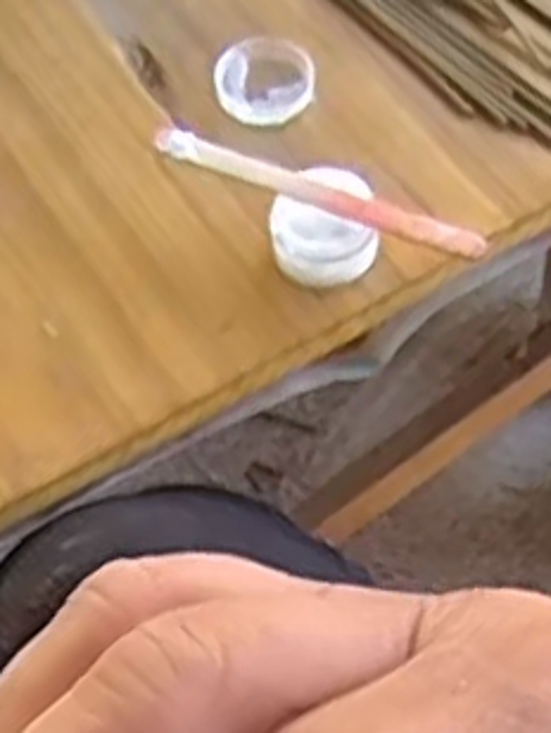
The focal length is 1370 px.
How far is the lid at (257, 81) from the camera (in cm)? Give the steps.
Opposite edges: (213, 81), (316, 81)
True size ≈ 4.0 cm
Apparent size = 316 - 213 = 103 px
Distance from the camera = focal length × true size / apparent size = 1370 × 4.0 / 103 = 53.2 cm
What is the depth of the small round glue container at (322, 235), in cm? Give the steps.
Opposite edges: (323, 165), (323, 288)
True size ≈ 4.3 cm
Apparent size = 288 - 165 = 123 px
Distance from the camera = focal length × true size / apparent size = 1370 × 4.3 / 123 = 47.9 cm
